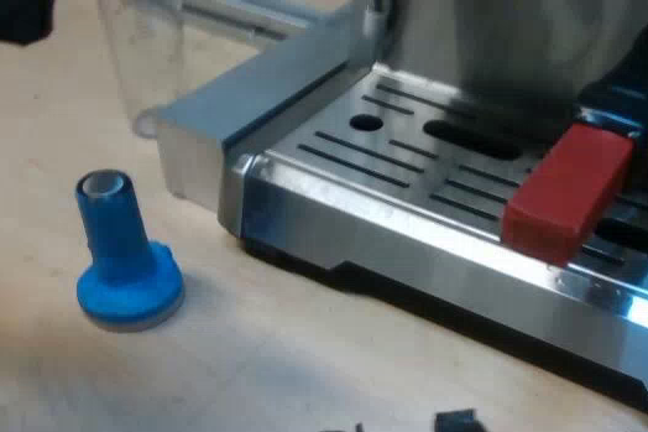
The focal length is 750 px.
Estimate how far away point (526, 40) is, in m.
0.408
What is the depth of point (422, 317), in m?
0.388
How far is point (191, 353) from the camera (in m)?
0.365
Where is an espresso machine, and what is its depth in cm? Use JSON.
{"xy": [376, 142], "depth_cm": 40.2}
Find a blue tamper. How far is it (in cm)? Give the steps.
Position in the image: (131, 290)
Endpoints: (130, 180), (130, 331)
Size in pixels = 331 - 180 = 151 px
Real size ~ 7.4 cm
Distance from the camera = focal length * real size / size in pixels = 750 * 7.4 / 151 = 36.8 cm
